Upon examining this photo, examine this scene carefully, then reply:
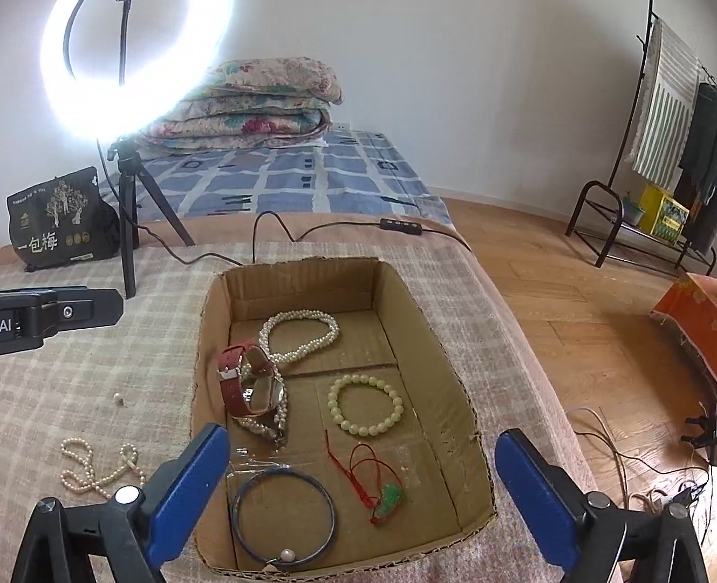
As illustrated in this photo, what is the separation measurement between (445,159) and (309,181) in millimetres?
1075

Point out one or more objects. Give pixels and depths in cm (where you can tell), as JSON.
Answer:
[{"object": "plaid blanket", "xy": [49, 388]}, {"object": "cardboard box", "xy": [427, 329], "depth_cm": 25.6}, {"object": "red leather watch", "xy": [249, 385]}, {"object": "pearl strand", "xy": [94, 484]}, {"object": "jade pendant", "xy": [389, 499], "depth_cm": 18.9}]

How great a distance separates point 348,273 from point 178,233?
0.913 feet

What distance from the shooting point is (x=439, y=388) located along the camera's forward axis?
0.23 m

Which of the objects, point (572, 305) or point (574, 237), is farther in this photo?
point (574, 237)

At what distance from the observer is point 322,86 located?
88.0 centimetres

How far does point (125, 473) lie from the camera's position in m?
0.18

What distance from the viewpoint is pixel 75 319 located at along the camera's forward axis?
110mm

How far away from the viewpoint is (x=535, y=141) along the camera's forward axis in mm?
1487

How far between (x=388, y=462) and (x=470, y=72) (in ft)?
5.50

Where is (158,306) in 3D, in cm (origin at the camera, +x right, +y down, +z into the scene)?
(-23.1, 1.2, 33.5)

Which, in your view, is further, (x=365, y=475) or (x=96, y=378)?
(x=96, y=378)

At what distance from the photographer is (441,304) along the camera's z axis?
382 millimetres

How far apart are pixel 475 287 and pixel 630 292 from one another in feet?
4.64

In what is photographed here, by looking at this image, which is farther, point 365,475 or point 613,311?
point 613,311

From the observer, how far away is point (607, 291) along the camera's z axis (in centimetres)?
117.3

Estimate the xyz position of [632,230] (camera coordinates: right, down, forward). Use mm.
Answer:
(1439, -379, 1293)

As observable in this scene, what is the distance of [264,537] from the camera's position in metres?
0.16
